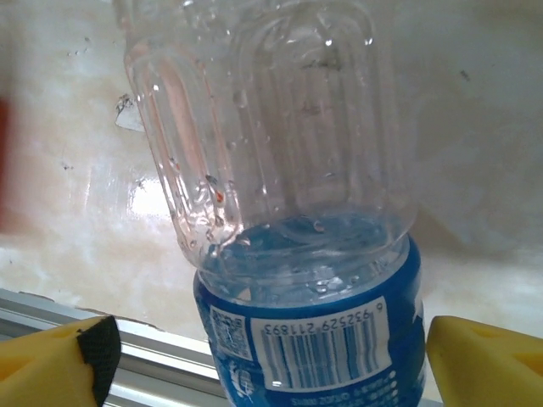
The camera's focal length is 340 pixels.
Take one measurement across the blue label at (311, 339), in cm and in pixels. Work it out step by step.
Actual size ≈ 5.5 cm
Endpoints: (213, 356), (422, 321)
Size in the image = √((422 − 213)² + (356 − 321)²) = 212 px
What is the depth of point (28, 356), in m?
0.070
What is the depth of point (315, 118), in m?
0.116
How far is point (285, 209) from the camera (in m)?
0.129
